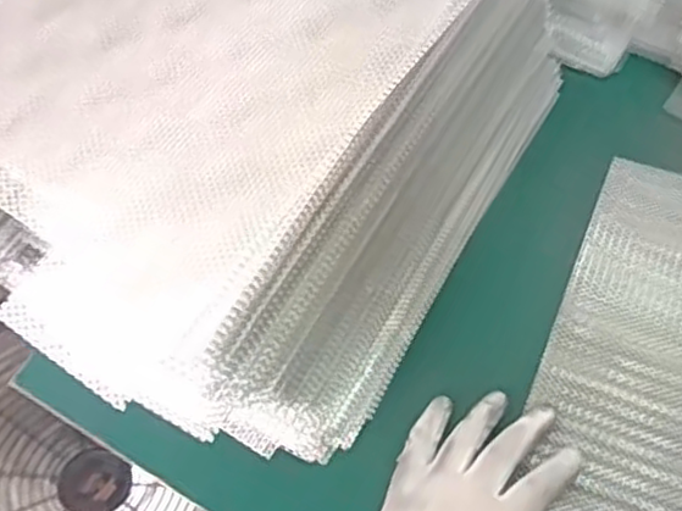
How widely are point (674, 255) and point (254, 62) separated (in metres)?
0.312

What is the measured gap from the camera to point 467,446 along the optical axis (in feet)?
1.641

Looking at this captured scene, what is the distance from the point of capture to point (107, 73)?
1.550ft

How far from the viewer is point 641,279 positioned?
541mm

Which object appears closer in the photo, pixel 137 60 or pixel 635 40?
pixel 137 60

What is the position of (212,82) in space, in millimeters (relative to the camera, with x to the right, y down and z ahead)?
(-68, -96, 461)

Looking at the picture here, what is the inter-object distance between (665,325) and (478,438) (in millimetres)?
149

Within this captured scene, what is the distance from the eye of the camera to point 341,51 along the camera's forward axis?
0.452 metres

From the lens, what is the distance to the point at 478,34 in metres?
0.480

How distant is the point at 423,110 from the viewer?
1.513ft

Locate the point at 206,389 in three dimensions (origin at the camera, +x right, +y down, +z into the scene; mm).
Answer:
(-60, 62, 405)

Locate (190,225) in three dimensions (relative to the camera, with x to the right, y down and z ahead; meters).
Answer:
(-0.070, -0.016, 0.415)

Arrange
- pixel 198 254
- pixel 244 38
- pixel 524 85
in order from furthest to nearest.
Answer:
pixel 524 85
pixel 244 38
pixel 198 254

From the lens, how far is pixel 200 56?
473 millimetres

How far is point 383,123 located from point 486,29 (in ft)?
0.359

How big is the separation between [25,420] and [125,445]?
19.28 inches

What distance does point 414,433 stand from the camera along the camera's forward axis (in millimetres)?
525

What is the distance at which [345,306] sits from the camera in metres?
0.479

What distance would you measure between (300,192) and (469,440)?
0.656ft

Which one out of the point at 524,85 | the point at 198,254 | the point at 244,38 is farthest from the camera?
the point at 524,85

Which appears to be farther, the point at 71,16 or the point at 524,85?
the point at 524,85

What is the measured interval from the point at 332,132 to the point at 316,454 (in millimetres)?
220

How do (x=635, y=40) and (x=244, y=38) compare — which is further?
(x=635, y=40)
